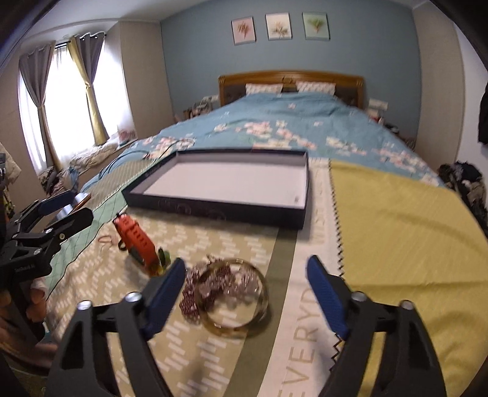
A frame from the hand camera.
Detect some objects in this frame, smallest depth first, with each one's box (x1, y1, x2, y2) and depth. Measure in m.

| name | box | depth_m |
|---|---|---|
| gold bangle | [195, 258, 269, 338] | 0.126 |
| orange wristwatch | [113, 213, 160, 276] | 0.156 |
| black shallow box | [122, 148, 309, 229] | 0.291 |
| blue floral blanket | [102, 93, 442, 185] | 0.997 |
| wooden headboard | [219, 71, 364, 109] | 1.510 |
| patterned pillow | [296, 82, 336, 95] | 1.529 |
| patterned pillow | [246, 83, 283, 95] | 1.853 |

